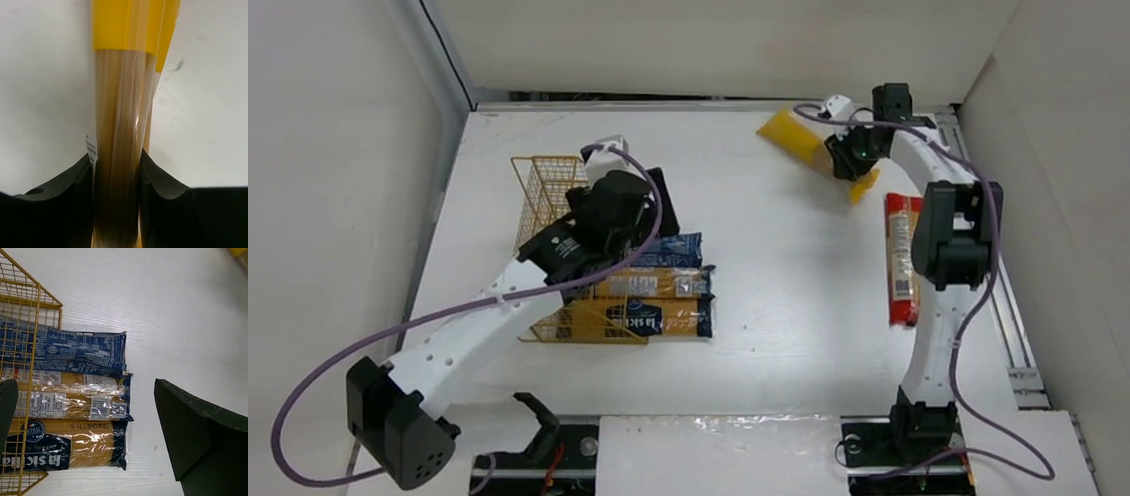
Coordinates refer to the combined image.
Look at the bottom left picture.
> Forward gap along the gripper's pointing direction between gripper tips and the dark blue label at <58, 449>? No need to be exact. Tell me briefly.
18 millimeters in the pointing direction.
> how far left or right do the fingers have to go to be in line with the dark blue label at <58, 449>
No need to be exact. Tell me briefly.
About 42 millimeters to the left, I think.
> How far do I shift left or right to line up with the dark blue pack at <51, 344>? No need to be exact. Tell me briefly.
About 47 millimeters to the left.
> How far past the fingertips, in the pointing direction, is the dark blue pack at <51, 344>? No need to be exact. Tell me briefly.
About 116 millimeters along the axis.
